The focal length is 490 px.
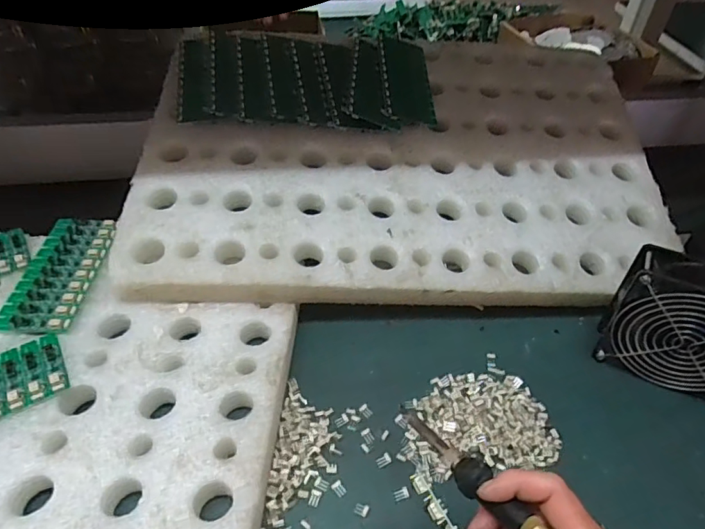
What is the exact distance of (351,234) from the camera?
1.543 feet

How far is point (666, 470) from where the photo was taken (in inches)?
14.91

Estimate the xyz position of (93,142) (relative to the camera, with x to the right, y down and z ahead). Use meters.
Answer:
(-0.405, -0.193, 0.799)

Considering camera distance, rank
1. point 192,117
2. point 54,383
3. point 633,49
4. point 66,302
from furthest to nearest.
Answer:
point 633,49 > point 192,117 > point 66,302 > point 54,383

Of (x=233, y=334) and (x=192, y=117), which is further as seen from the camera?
(x=192, y=117)

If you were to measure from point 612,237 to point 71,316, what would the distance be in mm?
516

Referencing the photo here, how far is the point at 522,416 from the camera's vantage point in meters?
0.40

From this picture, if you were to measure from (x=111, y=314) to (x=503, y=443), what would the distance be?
35.8cm

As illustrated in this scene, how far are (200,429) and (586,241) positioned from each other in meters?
0.40

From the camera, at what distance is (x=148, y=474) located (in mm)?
352

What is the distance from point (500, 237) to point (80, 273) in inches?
15.73

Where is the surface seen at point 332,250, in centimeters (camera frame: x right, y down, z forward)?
(-1.8, -1.3, 46.0)

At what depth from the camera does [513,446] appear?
38.8cm

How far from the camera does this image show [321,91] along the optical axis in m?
0.54

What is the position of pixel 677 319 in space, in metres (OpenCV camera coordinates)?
(0.267, 0.045, 0.382)

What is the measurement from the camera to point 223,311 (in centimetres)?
45.3

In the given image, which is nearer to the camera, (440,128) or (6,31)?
(440,128)

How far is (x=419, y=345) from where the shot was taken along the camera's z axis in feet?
1.53

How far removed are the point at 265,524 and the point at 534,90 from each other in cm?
54.7

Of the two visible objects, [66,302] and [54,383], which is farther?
[66,302]

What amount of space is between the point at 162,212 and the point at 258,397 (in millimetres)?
199

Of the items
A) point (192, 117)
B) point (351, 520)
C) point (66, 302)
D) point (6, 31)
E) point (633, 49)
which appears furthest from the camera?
point (633, 49)

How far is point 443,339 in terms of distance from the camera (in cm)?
47.1
